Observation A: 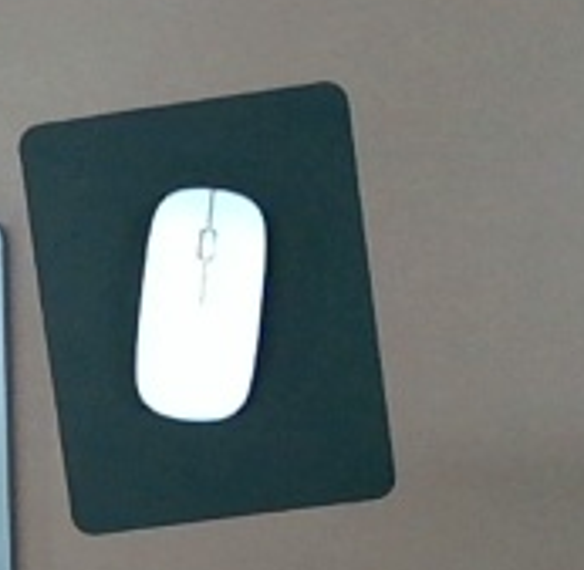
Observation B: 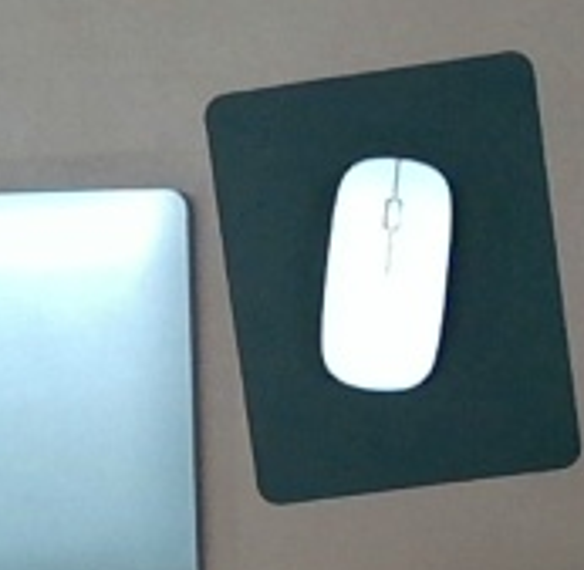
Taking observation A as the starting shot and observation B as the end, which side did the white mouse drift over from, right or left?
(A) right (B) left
B
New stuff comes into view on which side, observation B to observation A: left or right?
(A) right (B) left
A
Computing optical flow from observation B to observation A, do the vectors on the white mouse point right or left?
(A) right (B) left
B
